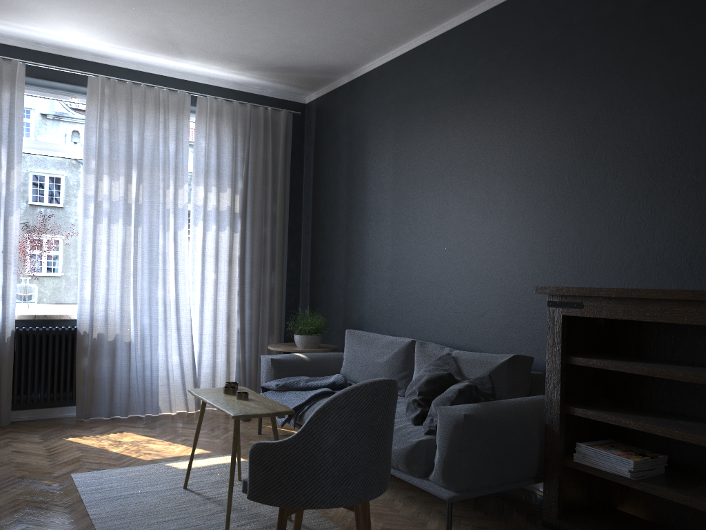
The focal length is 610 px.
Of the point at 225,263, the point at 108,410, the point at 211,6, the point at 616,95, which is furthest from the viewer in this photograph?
the point at 225,263

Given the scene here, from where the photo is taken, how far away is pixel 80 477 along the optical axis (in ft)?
11.4

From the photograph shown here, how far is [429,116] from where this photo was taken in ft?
14.5

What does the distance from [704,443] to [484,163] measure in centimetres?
217

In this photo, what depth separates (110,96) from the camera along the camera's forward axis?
4988 millimetres

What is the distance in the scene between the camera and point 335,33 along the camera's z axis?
4.52 m

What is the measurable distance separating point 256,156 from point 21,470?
3.25 m

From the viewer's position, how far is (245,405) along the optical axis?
299cm

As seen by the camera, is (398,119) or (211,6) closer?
(211,6)

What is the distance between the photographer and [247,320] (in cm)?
564

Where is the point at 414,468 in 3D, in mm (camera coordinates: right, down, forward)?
(299, 938, 2966)

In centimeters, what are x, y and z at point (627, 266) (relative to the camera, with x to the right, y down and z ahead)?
(136, -4, 304)

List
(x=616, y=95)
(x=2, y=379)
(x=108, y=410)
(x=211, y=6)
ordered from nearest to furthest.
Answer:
(x=616, y=95) → (x=211, y=6) → (x=2, y=379) → (x=108, y=410)

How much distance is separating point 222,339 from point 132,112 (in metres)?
2.08

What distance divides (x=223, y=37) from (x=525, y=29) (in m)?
2.28

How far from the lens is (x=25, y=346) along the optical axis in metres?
4.72

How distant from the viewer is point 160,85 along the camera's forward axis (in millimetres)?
5401

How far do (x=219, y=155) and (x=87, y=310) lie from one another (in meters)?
1.73

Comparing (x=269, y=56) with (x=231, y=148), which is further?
(x=231, y=148)

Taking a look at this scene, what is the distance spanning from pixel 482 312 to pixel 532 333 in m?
0.42

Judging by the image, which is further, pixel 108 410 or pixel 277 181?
pixel 277 181

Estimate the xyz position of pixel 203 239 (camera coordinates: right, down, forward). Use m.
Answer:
(-1.32, -0.31, 5.39)

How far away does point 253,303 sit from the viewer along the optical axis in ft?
18.6
